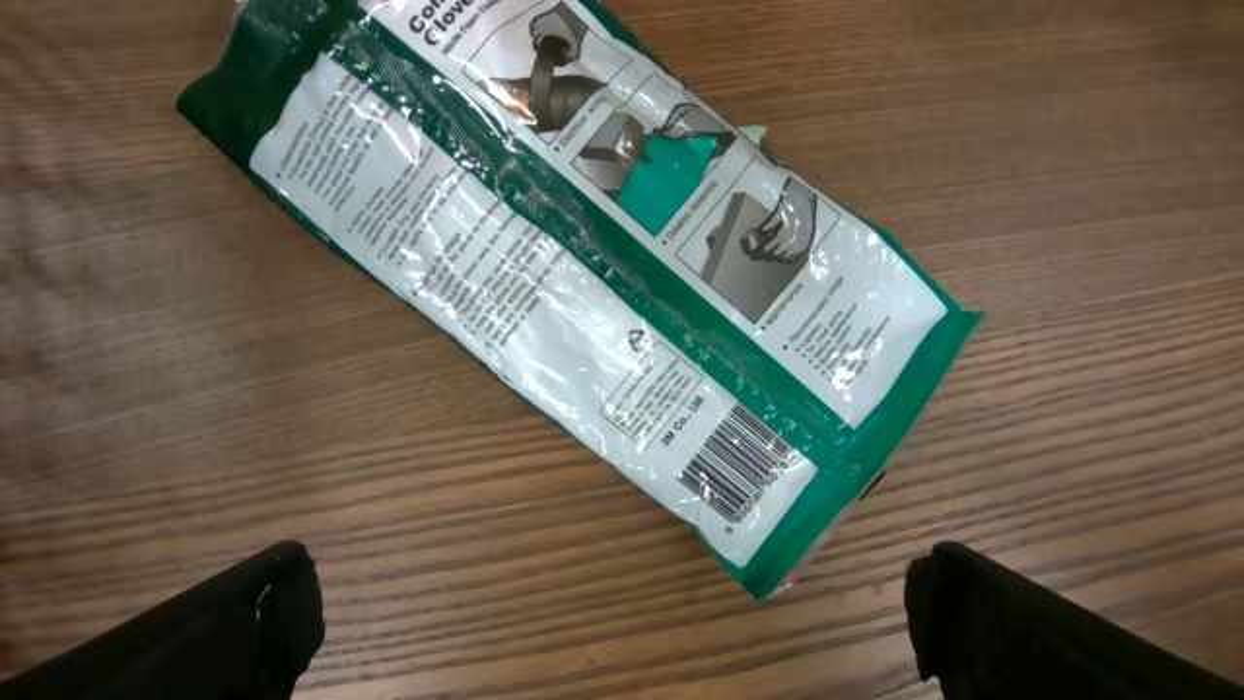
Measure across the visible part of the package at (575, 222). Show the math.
Real span: about 12.1 cm
Opposite edges: (471, 350), (686, 88)
Apparent span = sqrt((686 - 471)^2 + (350 - 88)^2) = 339 px
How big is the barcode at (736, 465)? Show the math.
Real span: about 3.5 cm
Opposite edges: (707, 502), (767, 428)
Apparent span = sqrt((767 - 707)^2 + (502 - 428)^2) = 95 px
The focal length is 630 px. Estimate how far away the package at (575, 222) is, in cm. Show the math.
Distance from the camera = focal length * real span / apparent span = 630 * 12.1 / 339 = 22.5 cm
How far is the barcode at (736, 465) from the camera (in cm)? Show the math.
Distance from the camera = focal length * real span / apparent span = 630 * 3.5 / 95 = 23.2 cm
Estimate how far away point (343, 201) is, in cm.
22.3
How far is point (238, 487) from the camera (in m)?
0.24
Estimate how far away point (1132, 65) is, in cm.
30.5
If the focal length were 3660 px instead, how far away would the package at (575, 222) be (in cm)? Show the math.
Distance from the camera = focal length * real span / apparent span = 3660 * 12.1 / 339 = 130.6 cm
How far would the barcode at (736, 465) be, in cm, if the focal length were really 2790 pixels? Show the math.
Distance from the camera = focal length * real span / apparent span = 2790 * 3.5 / 95 = 102.8 cm
